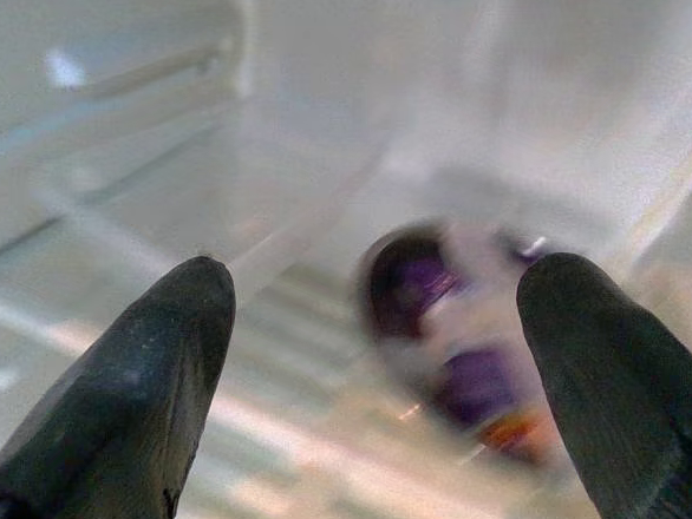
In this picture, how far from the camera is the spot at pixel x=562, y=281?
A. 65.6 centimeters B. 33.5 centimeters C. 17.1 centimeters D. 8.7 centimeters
D
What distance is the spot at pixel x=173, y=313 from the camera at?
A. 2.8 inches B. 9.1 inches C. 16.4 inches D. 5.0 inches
A
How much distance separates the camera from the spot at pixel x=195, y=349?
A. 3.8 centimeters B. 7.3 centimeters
B
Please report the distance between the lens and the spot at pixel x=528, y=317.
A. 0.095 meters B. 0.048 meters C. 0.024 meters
A
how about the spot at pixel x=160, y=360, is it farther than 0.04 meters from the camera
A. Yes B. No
A
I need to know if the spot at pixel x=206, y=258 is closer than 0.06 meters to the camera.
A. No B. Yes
A
